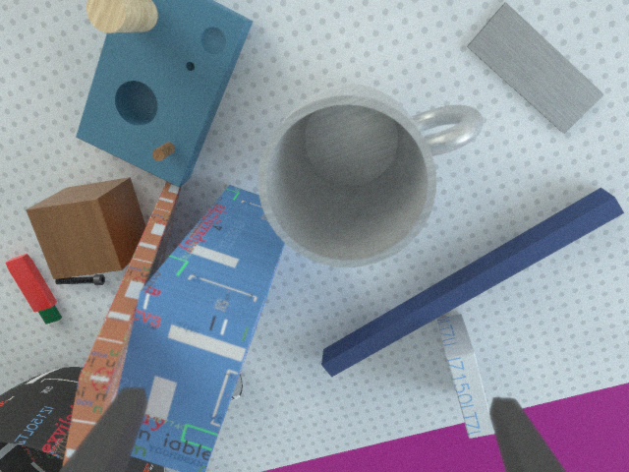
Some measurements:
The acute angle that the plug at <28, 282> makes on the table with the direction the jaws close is 69°.
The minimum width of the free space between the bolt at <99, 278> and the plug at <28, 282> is 1cm.
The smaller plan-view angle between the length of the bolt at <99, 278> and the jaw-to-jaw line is 5°.
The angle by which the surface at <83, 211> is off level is 0°.
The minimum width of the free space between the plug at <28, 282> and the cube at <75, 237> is 4cm.
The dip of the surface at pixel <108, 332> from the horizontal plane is 90°.
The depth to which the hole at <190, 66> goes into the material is 1cm.
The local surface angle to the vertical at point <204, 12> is 90°.
